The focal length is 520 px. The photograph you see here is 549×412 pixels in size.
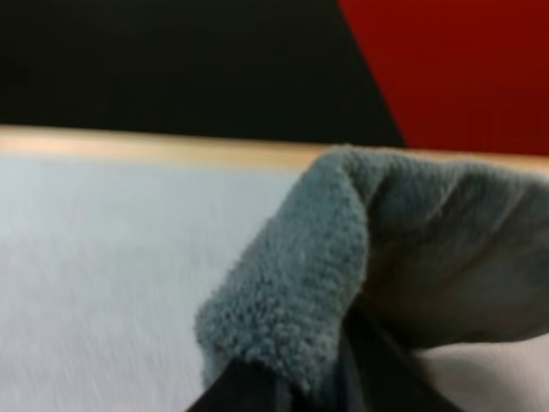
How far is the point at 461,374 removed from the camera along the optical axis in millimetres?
456

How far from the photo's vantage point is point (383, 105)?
0.937 metres

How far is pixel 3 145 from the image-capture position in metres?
0.741

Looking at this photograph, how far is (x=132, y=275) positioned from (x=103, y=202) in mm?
122

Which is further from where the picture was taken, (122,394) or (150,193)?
(150,193)

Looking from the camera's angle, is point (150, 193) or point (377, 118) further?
point (377, 118)

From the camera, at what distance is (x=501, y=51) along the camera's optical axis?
0.790 m

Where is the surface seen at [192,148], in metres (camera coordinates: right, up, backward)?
(-0.114, 0.084, -0.676)

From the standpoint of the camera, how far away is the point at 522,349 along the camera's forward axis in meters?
0.466

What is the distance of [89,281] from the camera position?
56.7 cm

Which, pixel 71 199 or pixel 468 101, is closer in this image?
pixel 71 199

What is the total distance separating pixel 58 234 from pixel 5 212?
91 millimetres

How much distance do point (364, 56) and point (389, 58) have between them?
0.041 metres

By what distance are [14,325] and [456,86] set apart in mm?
726

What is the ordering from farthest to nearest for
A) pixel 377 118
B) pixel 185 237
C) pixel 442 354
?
pixel 377 118 > pixel 185 237 > pixel 442 354

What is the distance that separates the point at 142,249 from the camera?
586mm

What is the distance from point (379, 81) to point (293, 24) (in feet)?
0.577

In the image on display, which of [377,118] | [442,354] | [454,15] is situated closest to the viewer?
[442,354]

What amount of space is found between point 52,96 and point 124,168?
10.44 inches

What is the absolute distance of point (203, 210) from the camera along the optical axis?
24.01 inches

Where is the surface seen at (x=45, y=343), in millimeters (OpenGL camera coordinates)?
(-234, -130, -526)

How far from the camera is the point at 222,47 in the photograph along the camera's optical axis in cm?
90.9

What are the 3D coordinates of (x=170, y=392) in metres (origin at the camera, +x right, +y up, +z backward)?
(-0.101, -0.163, -0.479)
